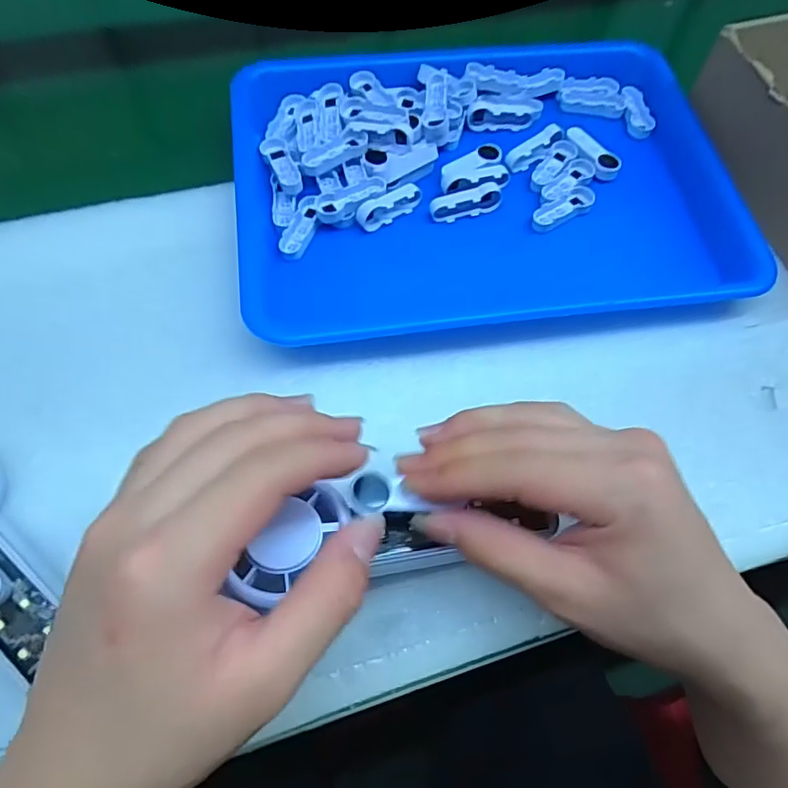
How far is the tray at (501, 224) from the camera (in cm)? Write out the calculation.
Endpoints: (239, 285), (773, 251)
Real size ≈ 37.7 cm
Size in pixels = √((773 - 239)² + (285 - 251)²) = 535 px
Focal length ≈ 550 px
Depth = focal length × real size / size in pixels = 550 × 37.7 / 535 = 38.8 cm
